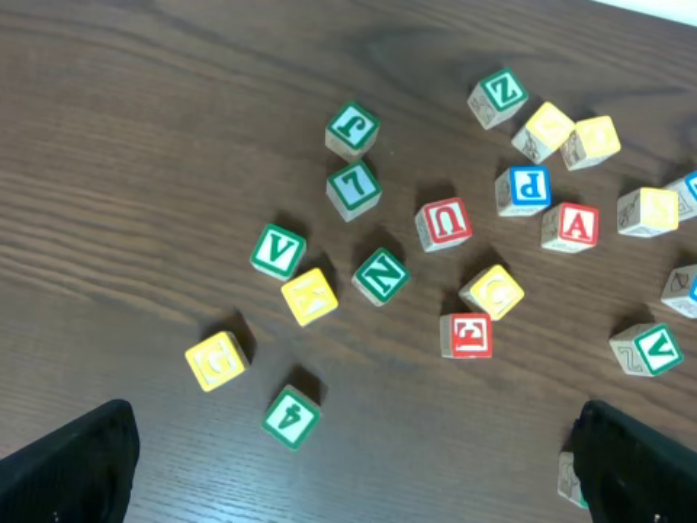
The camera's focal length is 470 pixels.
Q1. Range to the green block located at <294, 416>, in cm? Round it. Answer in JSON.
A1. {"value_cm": 31}

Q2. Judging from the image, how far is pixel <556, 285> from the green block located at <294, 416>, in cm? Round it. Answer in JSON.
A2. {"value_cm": 22}

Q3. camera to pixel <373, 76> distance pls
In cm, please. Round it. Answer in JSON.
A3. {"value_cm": 39}

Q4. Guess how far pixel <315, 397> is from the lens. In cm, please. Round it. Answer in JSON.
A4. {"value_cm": 34}

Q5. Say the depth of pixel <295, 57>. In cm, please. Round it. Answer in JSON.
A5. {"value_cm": 39}

